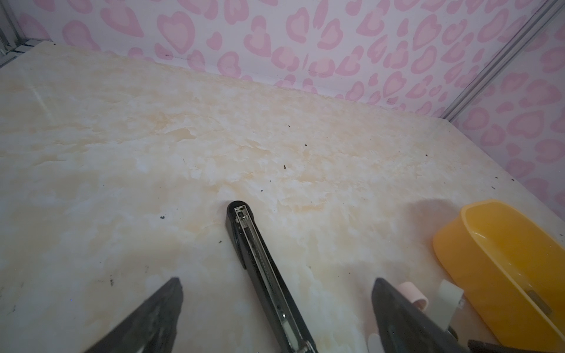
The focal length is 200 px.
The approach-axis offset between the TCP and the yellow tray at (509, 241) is 17.3 cm.
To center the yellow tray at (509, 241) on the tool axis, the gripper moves 37.9 cm to the right and 14.2 cm down.
